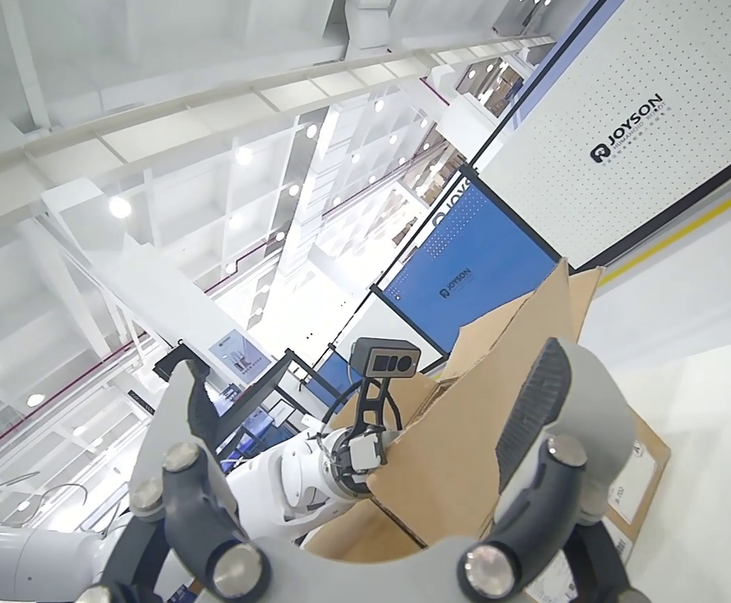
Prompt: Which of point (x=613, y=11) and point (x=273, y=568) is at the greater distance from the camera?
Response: Point (x=613, y=11).

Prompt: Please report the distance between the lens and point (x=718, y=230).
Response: 1.5 m.

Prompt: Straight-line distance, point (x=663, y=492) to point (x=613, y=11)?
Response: 2.2 m.

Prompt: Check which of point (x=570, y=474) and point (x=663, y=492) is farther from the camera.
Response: Point (x=663, y=492).

